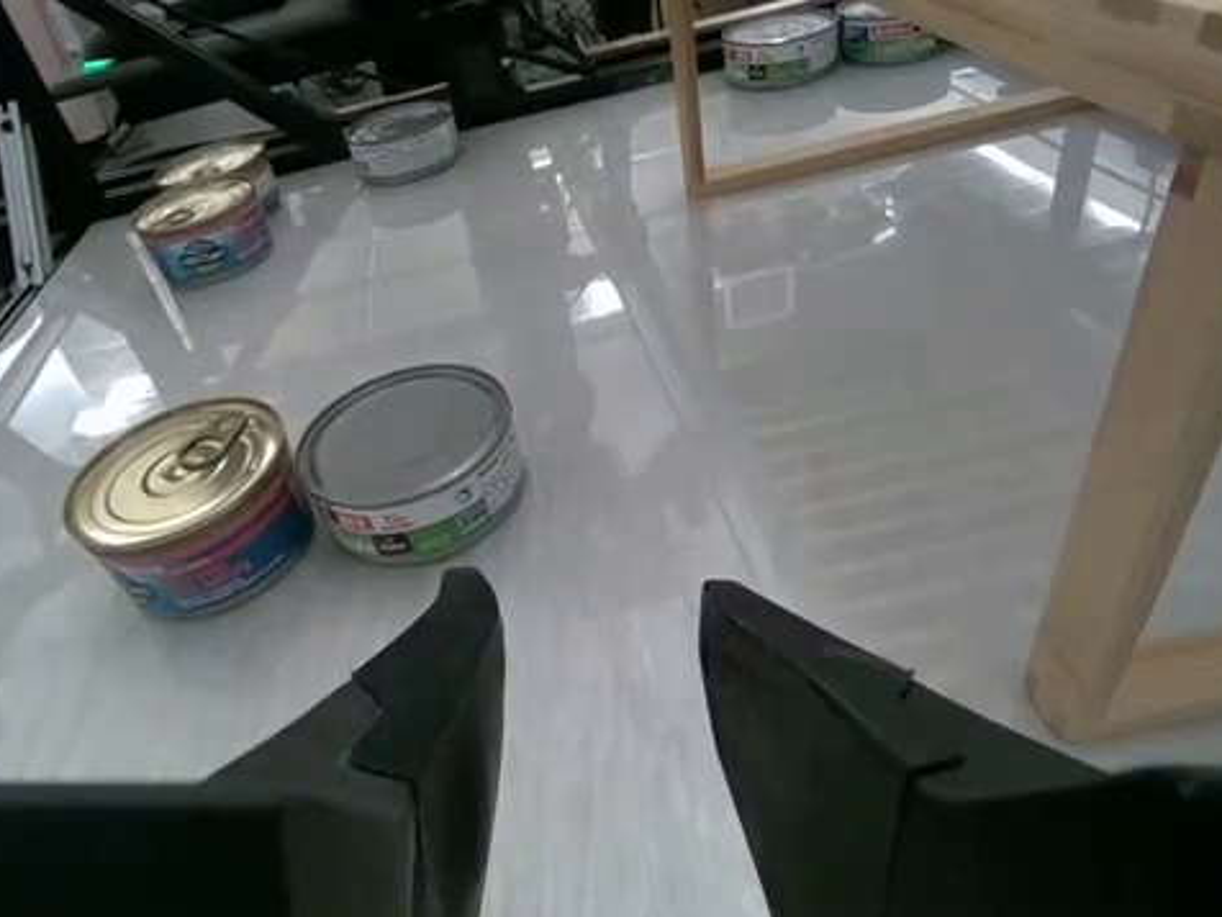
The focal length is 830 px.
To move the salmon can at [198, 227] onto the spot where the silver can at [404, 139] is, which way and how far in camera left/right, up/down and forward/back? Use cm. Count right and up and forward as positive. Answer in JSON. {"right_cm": 11.8, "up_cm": 9.1, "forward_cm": 8.8}
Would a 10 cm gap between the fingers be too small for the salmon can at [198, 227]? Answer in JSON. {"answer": false}
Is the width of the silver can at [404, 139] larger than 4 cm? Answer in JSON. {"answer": true}
